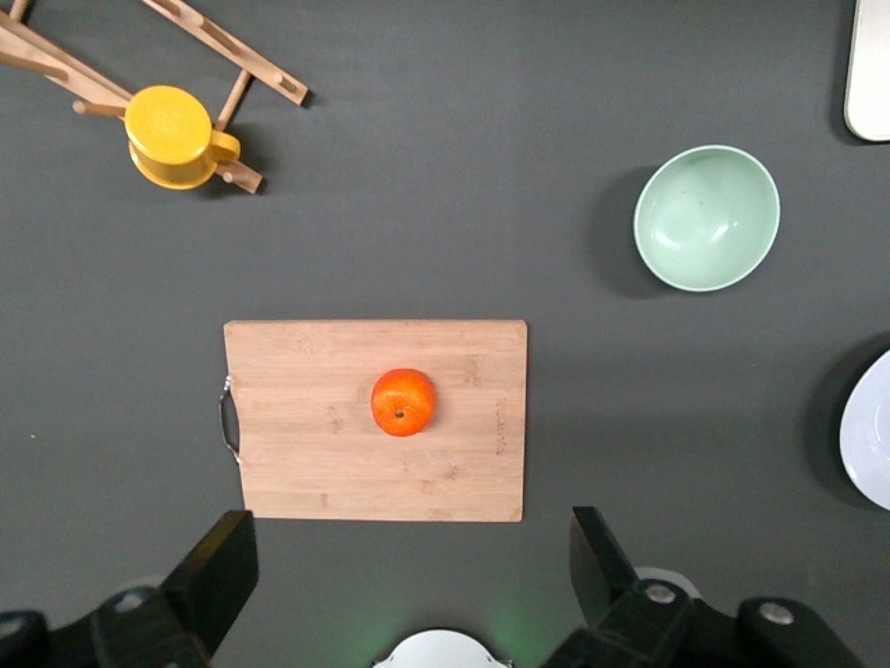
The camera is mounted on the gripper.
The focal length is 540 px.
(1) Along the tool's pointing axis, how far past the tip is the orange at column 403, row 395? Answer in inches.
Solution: 14.9 in
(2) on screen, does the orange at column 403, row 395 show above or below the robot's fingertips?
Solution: above
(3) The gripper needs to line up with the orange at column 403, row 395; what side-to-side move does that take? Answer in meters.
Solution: left: 0.036 m
